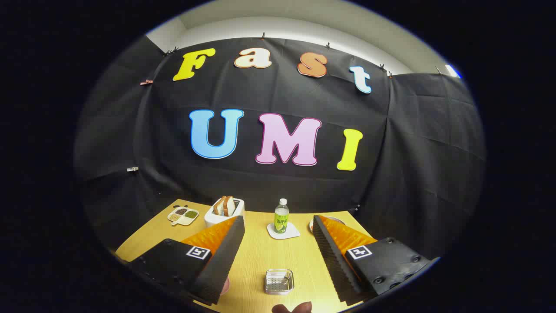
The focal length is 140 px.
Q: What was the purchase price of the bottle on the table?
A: The photo cannot show its price.
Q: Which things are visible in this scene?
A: Colourful letters, dark curtain, table, bottle, metal container, dishes, gripper jaws.
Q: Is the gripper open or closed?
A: The gripper is open, with its two jaws spread apart.
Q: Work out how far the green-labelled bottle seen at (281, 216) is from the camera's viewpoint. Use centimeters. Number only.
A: 57.0
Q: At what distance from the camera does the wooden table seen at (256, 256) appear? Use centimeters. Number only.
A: 43.1
